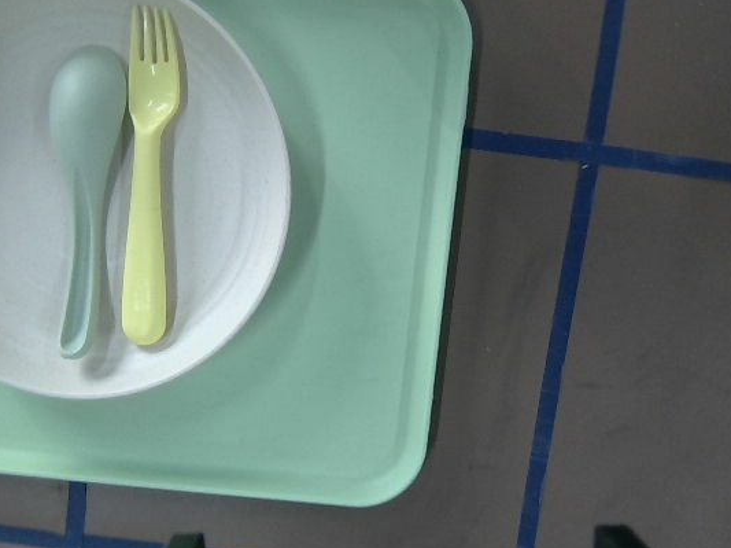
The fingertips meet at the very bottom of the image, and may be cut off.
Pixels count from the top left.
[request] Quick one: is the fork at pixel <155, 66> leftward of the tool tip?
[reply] yes
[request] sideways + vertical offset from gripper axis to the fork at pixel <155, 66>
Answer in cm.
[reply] left by 10.5 / up by 16.0
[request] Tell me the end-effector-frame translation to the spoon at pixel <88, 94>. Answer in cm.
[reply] left by 13.4 / up by 14.5 / forward by 14.8
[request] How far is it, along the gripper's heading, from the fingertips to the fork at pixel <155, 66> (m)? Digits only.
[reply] 0.157
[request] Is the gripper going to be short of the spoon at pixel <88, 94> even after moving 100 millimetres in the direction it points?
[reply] yes
